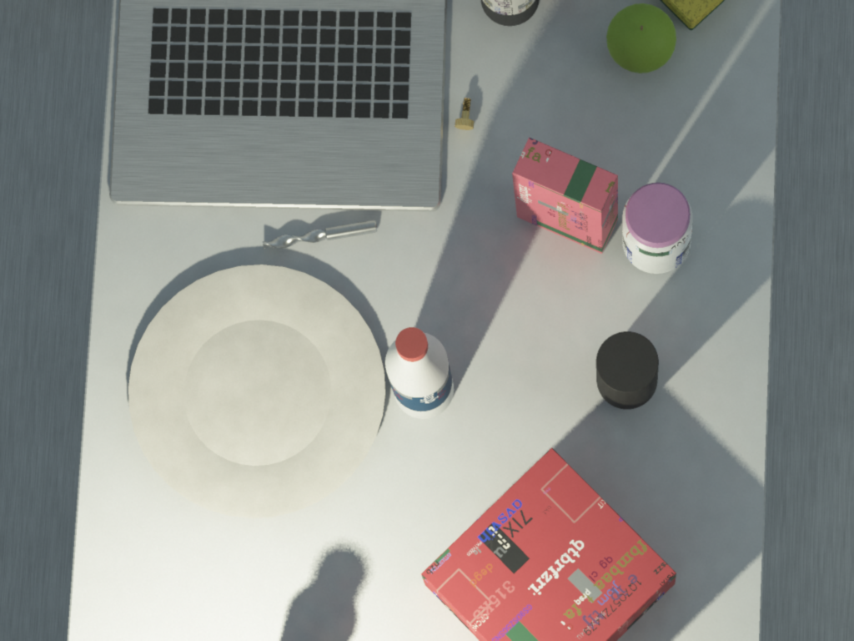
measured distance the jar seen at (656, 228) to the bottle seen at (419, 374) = 0.9 feet
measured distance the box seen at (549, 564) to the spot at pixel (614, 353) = 0.7 feet
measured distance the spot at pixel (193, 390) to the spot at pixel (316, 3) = 1.4 feet
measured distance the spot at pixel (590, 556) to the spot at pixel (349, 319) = 1.2 feet
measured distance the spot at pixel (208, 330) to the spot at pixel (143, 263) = 0.3 feet
